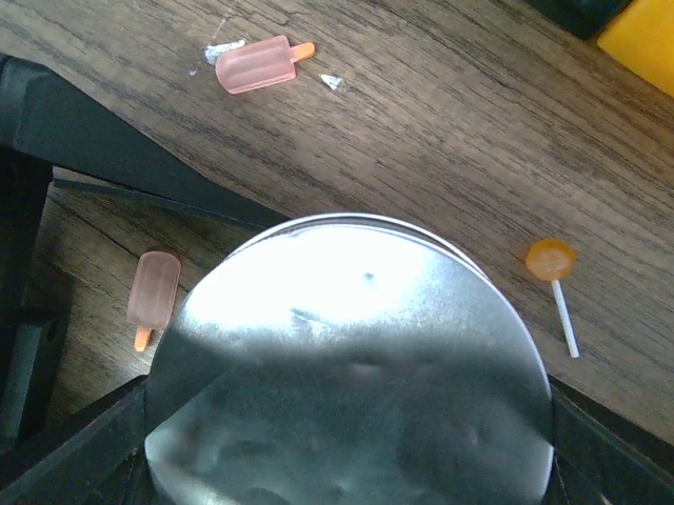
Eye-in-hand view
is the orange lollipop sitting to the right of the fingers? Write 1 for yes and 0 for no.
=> 1
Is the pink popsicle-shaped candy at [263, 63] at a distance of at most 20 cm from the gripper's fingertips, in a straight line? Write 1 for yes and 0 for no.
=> 1
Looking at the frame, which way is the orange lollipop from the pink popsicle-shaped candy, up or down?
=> down
